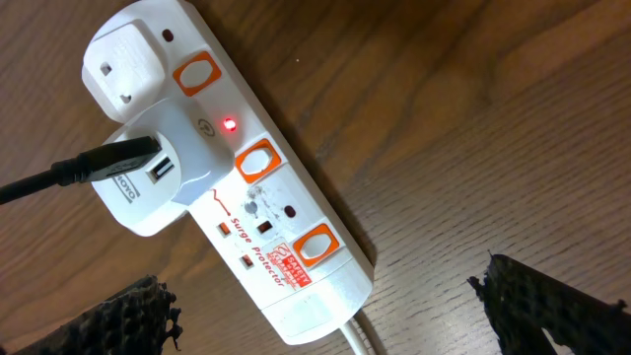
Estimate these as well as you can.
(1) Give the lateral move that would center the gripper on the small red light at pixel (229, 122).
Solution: My estimate is 4.3 cm to the left.
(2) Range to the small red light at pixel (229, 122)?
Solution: The small red light at pixel (229, 122) sits about 16.3 cm away.
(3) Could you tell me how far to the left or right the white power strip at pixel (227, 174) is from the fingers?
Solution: Looks like 4.1 cm to the left.
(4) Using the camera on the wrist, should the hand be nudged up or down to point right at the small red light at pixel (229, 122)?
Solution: It's up.
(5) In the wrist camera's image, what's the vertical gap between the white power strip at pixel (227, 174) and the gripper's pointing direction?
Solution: Moving 0.9 cm up aligns it.
